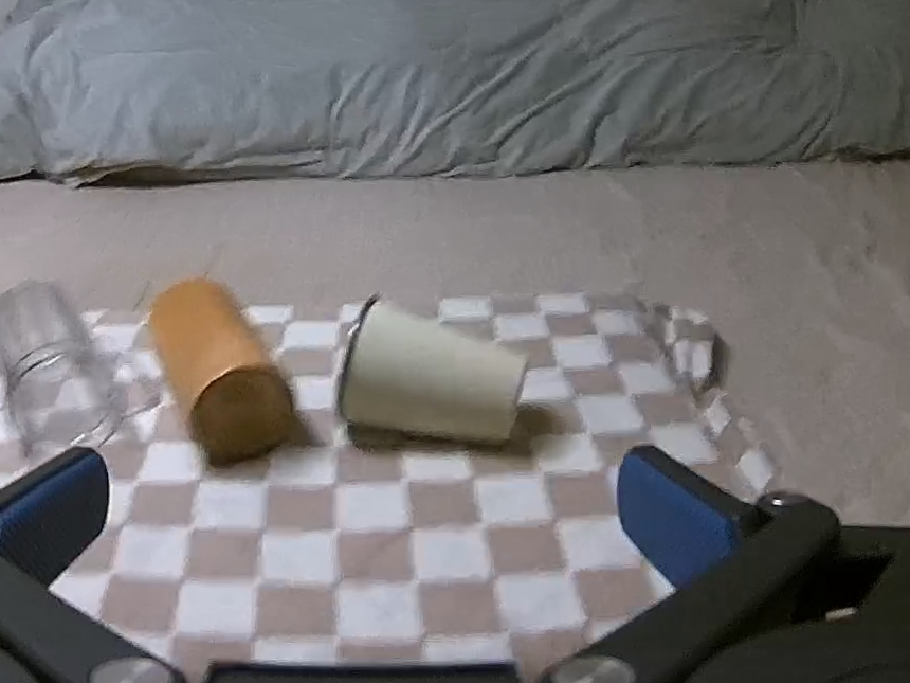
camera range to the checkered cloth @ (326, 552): 39.3 centimeters
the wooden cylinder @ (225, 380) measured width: 6.3 centimeters
